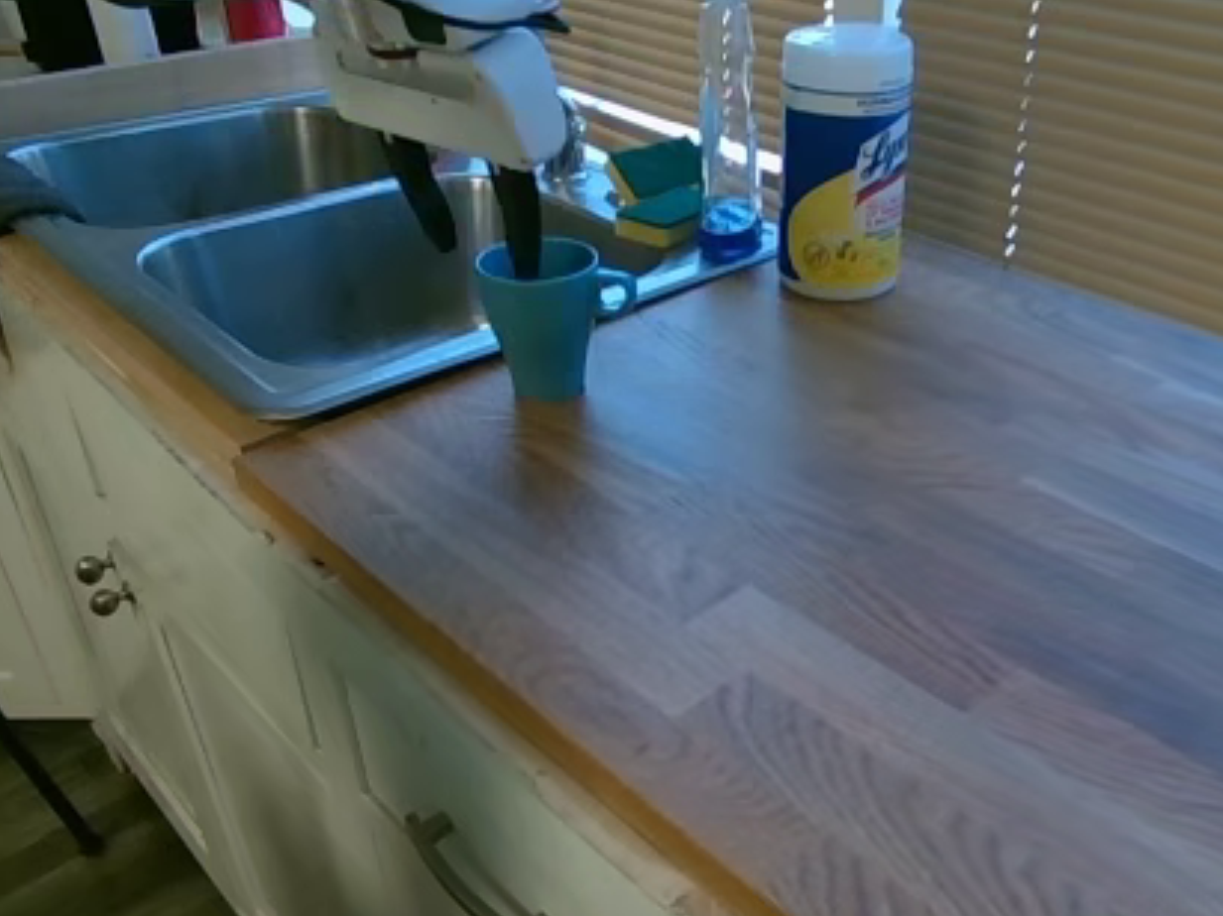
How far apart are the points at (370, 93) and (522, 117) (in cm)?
14.7
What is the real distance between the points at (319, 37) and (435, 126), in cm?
10.7
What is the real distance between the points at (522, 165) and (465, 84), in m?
0.06
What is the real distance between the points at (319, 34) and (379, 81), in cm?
5.5
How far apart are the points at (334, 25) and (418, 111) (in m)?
0.08
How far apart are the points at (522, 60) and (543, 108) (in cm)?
2.9
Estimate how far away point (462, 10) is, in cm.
65.8
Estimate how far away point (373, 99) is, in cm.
77.1
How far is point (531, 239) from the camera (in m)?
0.79
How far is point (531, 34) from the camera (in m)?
0.69
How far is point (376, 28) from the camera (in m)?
0.68
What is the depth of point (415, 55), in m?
0.70
